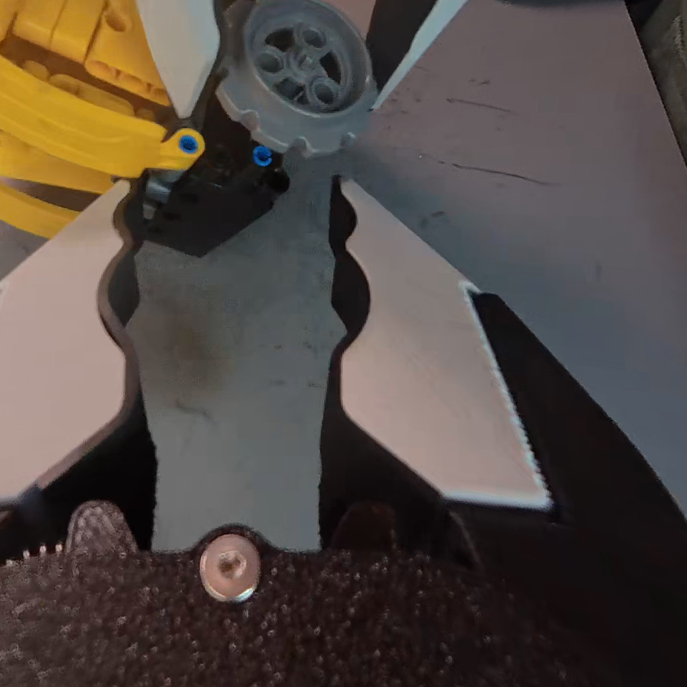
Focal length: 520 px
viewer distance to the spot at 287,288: 18.5 cm
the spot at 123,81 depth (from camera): 10.0 cm
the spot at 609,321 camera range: 21.4 cm
